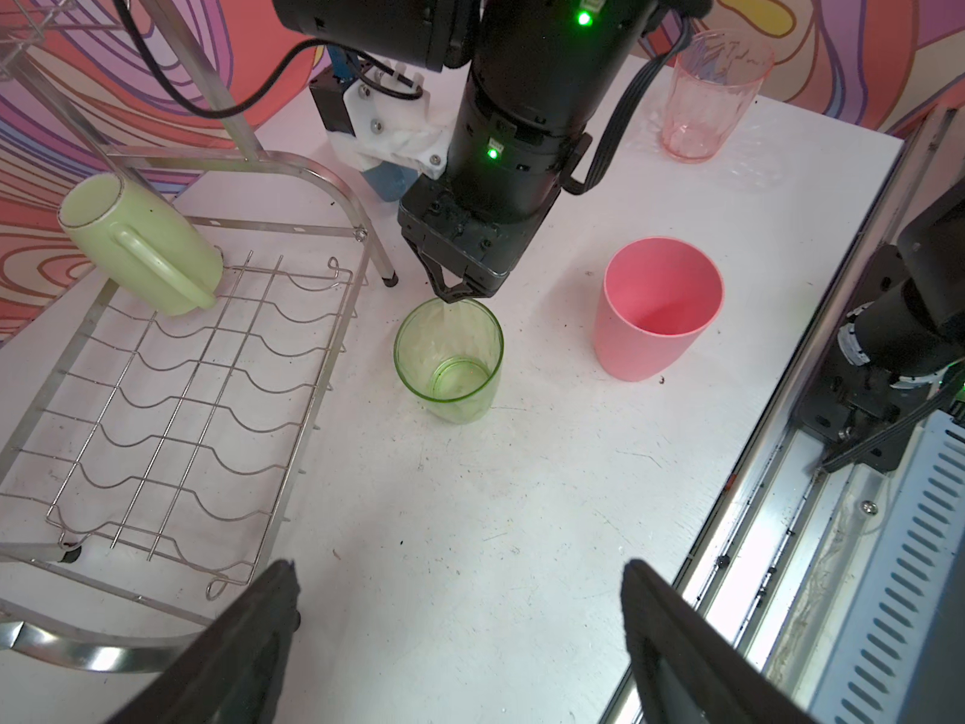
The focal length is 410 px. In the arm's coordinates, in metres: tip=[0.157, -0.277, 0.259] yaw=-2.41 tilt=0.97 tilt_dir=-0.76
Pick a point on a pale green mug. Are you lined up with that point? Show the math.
Pale green mug: pixel (125, 227)
Where the gripper would land, going straight down: (492, 590)
Gap right in the picture ~ -0.276 m
Gap up in the picture ~ 0.241 m
Picture right, in the arm's axes = (cos(yaw), sin(yaw)) = (cos(-2.41), sin(-2.41)) = (-0.744, -0.668)
Picture up, in the arm's axes = (-sin(yaw), cos(yaw)) = (0.668, -0.744)
Move = gap right * picture right + gap up * picture up = -0.276 * (-0.744, -0.668) + 0.241 * (0.668, -0.744) = (0.366, 0.005) m
Goal = tip + move = (0.157, -0.277) + (0.366, 0.005) = (0.523, -0.272) m
Length of the move = sqrt(0.366**2 + 0.005**2) = 0.366 m
Lined up (within 0.02 m)? 0.366 >= 0.02, so no
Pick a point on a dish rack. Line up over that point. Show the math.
Dish rack: pixel (146, 466)
Where the gripper would land, going straight down: (492, 590)
Gap right in the picture ~ -0.335 m
Gap up in the picture ~ 0.103 m
Picture right, in the arm's axes = (cos(yaw), sin(yaw)) = (cos(-2.41), sin(-2.41)) = (-0.744, -0.668)
Picture up, in the arm's axes = (-sin(yaw), cos(yaw)) = (0.668, -0.744)
Move = gap right * picture right + gap up * picture up = -0.335 * (-0.744, -0.668) + 0.103 * (0.668, -0.744) = (0.318, 0.147) m
Goal = tip + move = (0.157, -0.277) + (0.318, 0.147) = (0.475, -0.130) m
Length of the move = sqrt(0.318**2 + 0.147**2) = 0.350 m
Already lined up (within 0.02 m)? 0.350 >= 0.02, so no
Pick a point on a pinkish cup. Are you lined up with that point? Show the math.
Pinkish cup: pixel (660, 300)
Where the gripper would land, going straight down: (492, 590)
Gap right in the picture ~ 0.154 m
Gap up in the picture ~ 0.200 m
Picture right, in the arm's axes = (cos(yaw), sin(yaw)) = (cos(-2.41), sin(-2.41)) = (-0.744, -0.668)
Picture up, in the arm's axes = (-sin(yaw), cos(yaw)) = (0.668, -0.744)
Move = gap right * picture right + gap up * picture up = 0.154 * (-0.744, -0.668) + 0.200 * (0.668, -0.744) = (0.019, -0.252) m
Goal = tip + move = (0.157, -0.277) + (0.019, -0.252) = (0.176, -0.529) m
Length of the move = sqrt(0.019**2 + (-0.252)**2) = 0.253 m
Lined up (within 0.02 m)? 0.253 >= 0.02, so no
